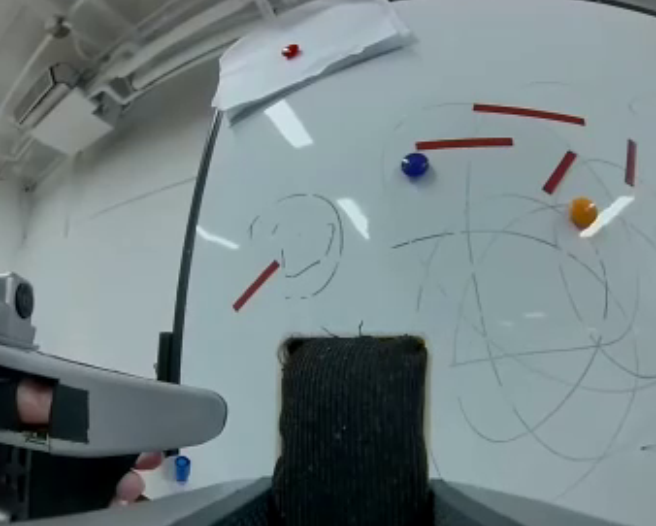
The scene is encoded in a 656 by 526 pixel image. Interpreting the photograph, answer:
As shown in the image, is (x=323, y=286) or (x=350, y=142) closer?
(x=323, y=286)

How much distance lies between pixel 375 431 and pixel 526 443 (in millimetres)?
220

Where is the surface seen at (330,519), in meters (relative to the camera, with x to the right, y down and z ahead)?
(-0.001, 0.086, 0.075)

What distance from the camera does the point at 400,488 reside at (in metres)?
0.075

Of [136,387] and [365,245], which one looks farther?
[365,245]

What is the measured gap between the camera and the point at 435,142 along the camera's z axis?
0.320 meters

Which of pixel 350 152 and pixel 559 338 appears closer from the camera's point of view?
pixel 559 338

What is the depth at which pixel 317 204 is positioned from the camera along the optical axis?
1.154 ft

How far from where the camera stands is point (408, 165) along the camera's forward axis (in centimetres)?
31.1

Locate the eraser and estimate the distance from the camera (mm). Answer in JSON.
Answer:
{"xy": [350, 466], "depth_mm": 82}

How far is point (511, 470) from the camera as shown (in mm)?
190

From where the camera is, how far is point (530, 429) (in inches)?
7.75

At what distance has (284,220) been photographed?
0.364m

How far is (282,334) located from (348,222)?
0.145 meters

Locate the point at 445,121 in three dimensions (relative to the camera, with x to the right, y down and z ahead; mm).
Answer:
(131, -169, 324)

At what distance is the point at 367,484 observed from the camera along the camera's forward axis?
0.078m

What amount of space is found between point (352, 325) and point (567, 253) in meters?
0.225

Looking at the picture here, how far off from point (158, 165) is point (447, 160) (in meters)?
2.392
